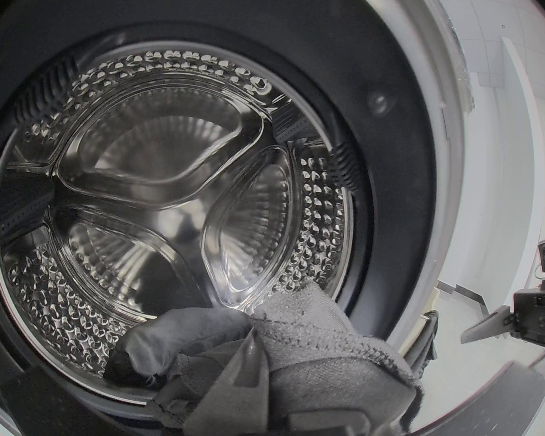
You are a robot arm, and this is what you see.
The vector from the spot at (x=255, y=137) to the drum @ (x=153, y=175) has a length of 7.8 inches.
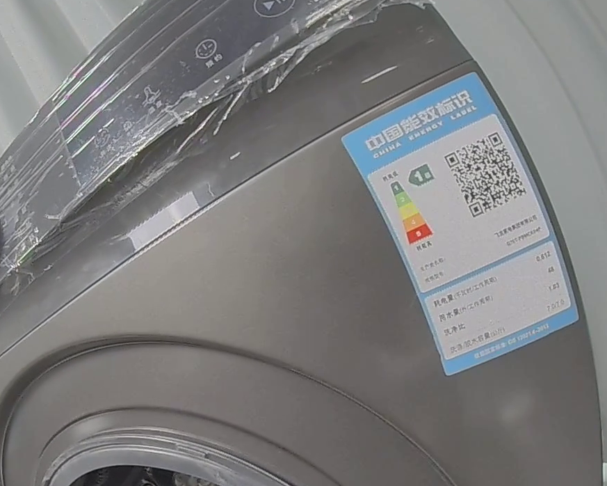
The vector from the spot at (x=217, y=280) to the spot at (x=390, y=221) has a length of 3.2 inches.
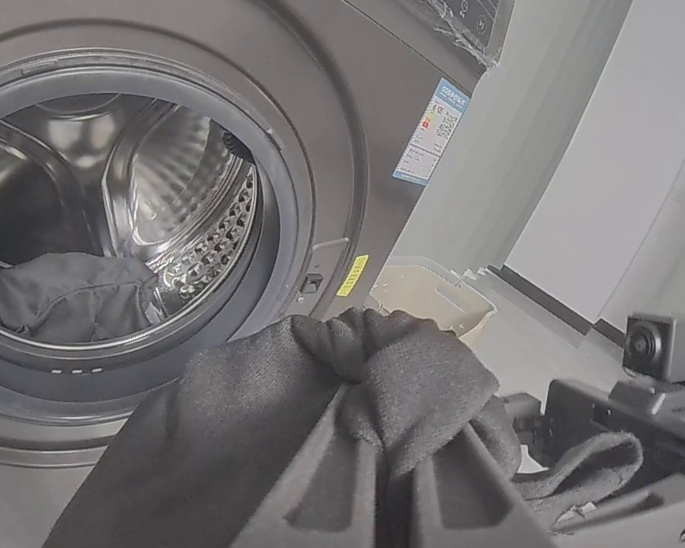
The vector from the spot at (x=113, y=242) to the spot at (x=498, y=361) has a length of 57.5 inches.
